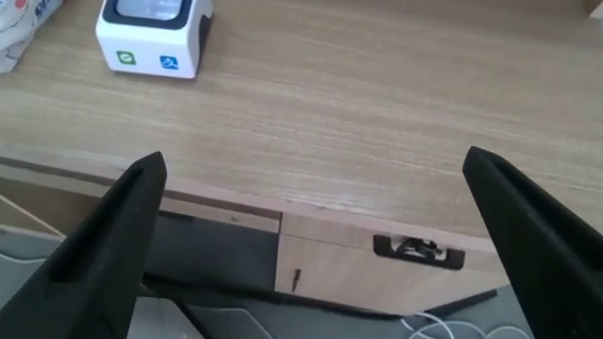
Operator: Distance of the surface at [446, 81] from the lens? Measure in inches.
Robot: It's 18.1 inches away.
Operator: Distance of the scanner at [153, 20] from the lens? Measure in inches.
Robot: It's 14.5 inches away.
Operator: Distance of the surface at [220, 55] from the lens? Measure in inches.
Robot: It's 17.0 inches away.
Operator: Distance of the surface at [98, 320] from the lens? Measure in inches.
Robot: It's 2.9 inches away.
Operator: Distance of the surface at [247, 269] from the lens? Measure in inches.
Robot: It's 39.1 inches away.
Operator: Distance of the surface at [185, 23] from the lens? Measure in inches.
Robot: It's 14.7 inches away.
